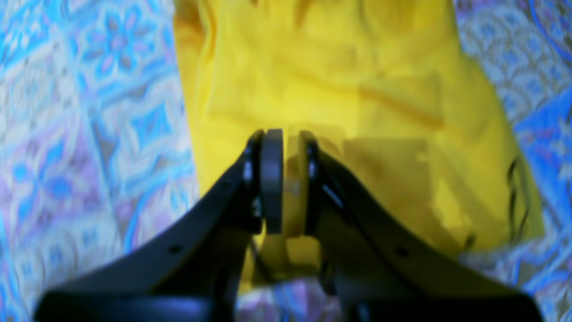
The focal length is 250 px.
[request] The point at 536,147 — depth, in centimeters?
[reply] 16.5 cm
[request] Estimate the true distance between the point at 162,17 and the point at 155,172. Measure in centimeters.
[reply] 14.2 cm
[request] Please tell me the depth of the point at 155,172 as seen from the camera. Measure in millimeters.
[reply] 176 mm
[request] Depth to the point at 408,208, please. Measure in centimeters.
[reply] 14.4 cm
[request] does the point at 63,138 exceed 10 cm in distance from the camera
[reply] yes
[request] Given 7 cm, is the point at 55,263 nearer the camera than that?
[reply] no
